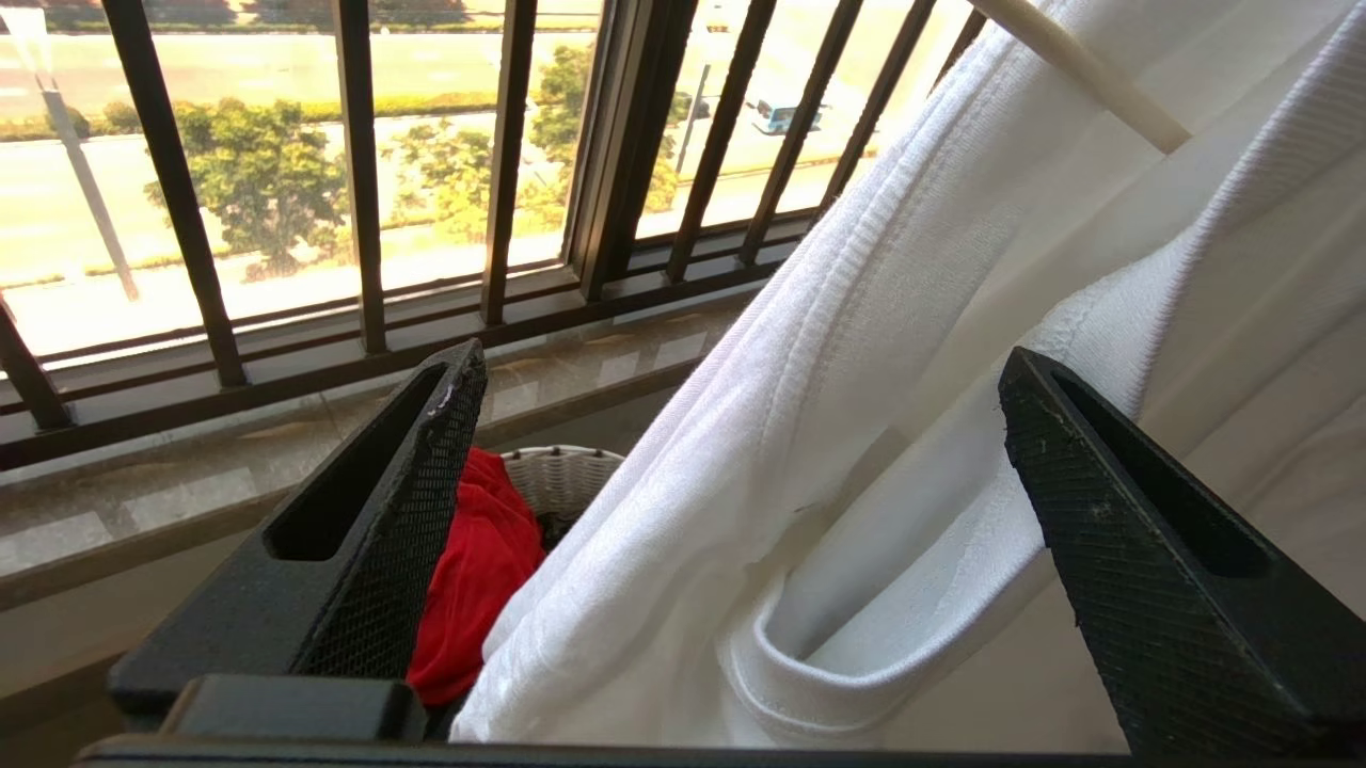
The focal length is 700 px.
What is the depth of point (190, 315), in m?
0.58
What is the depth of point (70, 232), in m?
0.49
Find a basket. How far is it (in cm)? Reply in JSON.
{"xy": [557, 473], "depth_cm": 69.1}
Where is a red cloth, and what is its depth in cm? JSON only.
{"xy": [491, 558], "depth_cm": 54.5}
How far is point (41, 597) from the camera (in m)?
0.56
